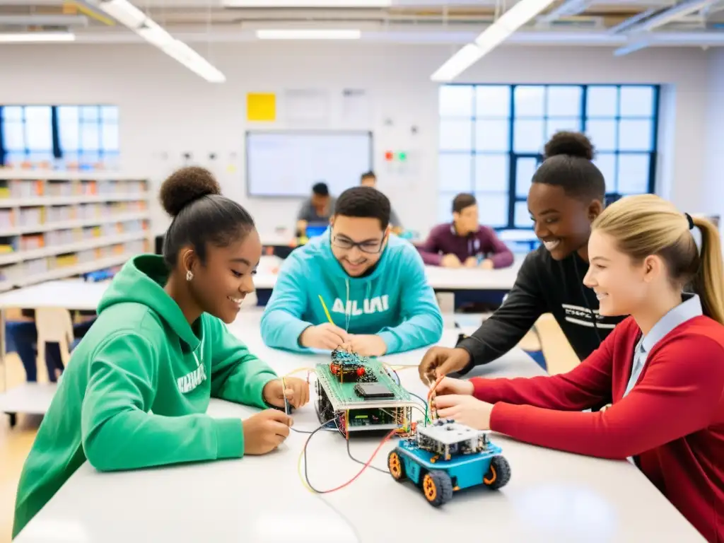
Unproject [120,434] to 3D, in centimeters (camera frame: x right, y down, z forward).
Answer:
(-42, 28, 115)

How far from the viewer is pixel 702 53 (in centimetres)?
860

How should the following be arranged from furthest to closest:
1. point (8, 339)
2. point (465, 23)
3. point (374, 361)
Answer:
point (465, 23)
point (8, 339)
point (374, 361)

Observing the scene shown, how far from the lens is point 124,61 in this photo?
336 inches

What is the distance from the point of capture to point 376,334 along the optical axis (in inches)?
88.2

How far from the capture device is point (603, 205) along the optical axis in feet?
6.82

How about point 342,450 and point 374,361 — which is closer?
point 342,450

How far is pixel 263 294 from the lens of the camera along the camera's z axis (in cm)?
425

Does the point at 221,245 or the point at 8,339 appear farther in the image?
the point at 8,339

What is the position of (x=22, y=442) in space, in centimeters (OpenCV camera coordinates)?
(-170, 86, 330)

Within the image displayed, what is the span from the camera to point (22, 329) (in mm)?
3625

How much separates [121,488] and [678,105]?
917cm

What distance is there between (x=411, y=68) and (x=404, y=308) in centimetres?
676

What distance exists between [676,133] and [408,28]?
400 cm

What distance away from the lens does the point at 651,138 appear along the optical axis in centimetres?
901

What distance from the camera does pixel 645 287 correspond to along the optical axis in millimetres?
1292

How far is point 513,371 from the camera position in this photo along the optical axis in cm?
194

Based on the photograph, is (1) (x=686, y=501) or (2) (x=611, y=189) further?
(2) (x=611, y=189)

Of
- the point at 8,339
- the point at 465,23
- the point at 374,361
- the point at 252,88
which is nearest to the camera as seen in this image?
the point at 374,361

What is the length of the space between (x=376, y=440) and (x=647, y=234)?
676 mm

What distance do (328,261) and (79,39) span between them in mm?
5936

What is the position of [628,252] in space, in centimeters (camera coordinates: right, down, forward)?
(52, -4, 129)

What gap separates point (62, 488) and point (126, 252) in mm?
7764
